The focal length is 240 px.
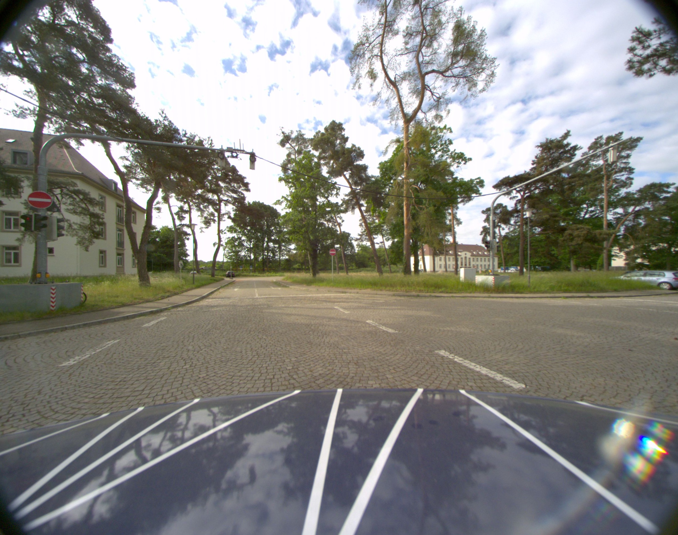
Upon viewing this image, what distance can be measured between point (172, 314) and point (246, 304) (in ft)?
9.80

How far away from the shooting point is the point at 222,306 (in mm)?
11411

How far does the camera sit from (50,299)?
7.88 meters

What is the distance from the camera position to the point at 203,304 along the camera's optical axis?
40.2 ft

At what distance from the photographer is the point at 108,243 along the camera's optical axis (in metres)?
30.9

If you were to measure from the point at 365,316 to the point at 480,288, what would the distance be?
1078 centimetres

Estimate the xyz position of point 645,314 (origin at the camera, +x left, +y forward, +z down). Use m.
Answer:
(-11.19, 8.72, 1.63)

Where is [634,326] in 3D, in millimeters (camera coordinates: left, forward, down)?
(-8516, 6880, 1619)

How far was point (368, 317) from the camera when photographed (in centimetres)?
839

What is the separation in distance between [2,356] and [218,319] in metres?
4.28

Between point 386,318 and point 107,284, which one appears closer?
point 386,318

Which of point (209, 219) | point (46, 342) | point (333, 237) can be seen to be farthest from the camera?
point (209, 219)

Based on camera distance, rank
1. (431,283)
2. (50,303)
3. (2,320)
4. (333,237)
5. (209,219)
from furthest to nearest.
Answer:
(209,219)
(333,237)
(431,283)
(50,303)
(2,320)

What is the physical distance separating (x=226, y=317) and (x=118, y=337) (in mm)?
2801

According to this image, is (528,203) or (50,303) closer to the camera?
(50,303)

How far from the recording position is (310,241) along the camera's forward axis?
976 inches

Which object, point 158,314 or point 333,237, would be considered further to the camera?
point 333,237

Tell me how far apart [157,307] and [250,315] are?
554 cm

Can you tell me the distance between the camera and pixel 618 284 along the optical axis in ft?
54.9

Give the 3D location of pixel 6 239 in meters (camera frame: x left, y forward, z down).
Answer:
(33.79, 24.11, -3.10)

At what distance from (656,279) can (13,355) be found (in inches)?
1314

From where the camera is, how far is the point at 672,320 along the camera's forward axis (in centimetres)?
772

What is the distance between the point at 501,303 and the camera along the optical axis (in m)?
11.6
